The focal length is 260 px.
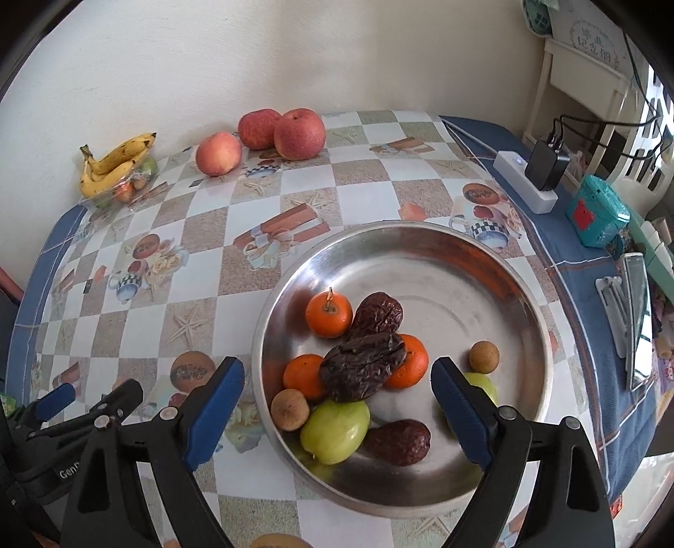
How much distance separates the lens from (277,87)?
1.150ft

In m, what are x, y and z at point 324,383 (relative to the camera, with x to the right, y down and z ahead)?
(-0.006, 0.054, 0.143)

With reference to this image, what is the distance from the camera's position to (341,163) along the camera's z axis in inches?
12.29

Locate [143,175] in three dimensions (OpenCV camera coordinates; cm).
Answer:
(-35.3, -21.1, 34.3)

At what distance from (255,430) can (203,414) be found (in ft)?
0.40

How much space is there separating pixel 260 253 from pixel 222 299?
61 mm

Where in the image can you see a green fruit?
(482, 386)

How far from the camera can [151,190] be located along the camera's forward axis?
1.156ft

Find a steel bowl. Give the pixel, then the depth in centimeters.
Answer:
[497,270], 19.3 centimeters

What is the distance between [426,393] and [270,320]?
12.9 cm

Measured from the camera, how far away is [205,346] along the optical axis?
8.11 inches

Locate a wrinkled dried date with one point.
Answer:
(362, 366)

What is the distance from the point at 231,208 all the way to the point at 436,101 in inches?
17.35

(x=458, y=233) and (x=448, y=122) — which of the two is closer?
(x=458, y=233)

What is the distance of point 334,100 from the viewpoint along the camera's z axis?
385 mm

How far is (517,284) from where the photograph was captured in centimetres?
18.0

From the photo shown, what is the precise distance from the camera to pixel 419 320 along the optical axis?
206 millimetres

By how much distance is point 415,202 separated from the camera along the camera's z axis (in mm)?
265

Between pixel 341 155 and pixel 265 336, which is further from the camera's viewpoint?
pixel 341 155

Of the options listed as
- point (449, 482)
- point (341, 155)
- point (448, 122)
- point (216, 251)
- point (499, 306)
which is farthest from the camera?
point (448, 122)
